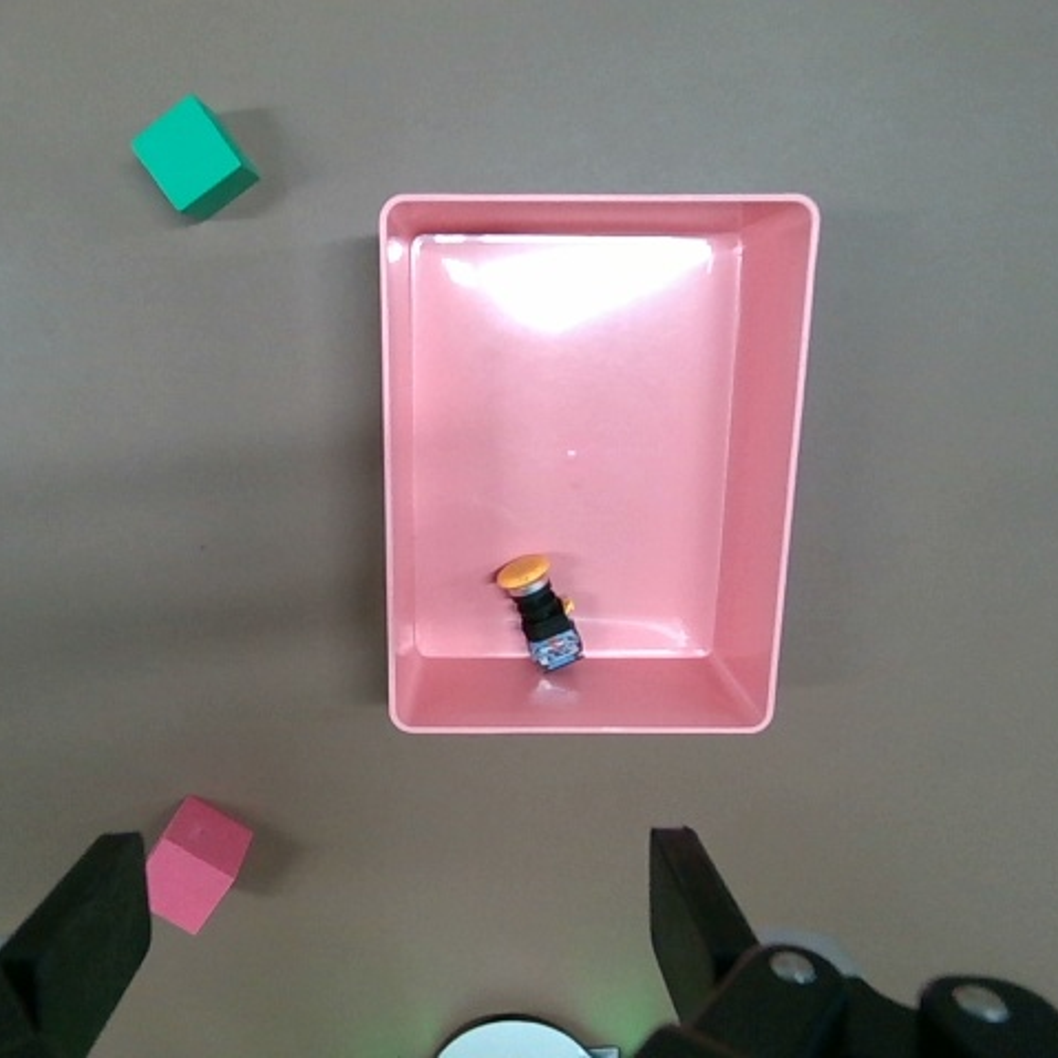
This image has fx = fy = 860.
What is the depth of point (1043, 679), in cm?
63.4
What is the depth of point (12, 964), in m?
0.113
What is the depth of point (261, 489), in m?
0.608
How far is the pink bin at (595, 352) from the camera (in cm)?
52.1
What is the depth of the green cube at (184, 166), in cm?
52.0
